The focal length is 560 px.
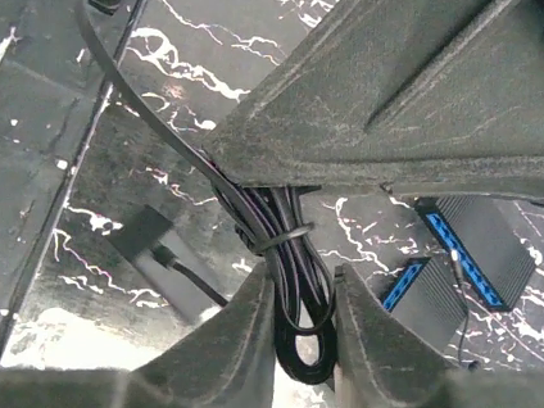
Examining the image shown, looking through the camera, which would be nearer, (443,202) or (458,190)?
(458,190)

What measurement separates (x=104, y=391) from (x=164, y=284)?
36.0 centimetres

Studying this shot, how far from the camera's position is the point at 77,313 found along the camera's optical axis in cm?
35.7

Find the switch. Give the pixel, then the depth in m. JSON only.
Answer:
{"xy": [468, 259], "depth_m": 0.511}

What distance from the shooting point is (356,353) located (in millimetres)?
85

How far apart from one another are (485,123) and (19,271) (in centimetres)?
31.1

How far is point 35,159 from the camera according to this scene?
361mm

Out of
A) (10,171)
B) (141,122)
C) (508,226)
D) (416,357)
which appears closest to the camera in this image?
(416,357)

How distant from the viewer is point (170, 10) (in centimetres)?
42.1

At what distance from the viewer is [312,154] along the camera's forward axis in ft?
0.39

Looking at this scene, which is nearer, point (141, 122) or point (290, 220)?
point (290, 220)

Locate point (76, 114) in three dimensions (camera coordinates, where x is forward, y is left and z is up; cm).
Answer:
(37.7, 12.9, 5.9)

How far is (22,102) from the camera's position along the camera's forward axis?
14.26 inches

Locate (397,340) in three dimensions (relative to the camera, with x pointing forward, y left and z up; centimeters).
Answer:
(8.9, -2.0, -2.2)

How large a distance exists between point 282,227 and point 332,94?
32 mm

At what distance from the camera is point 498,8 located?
10.6 centimetres

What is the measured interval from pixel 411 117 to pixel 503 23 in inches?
1.05

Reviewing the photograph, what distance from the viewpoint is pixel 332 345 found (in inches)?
5.01
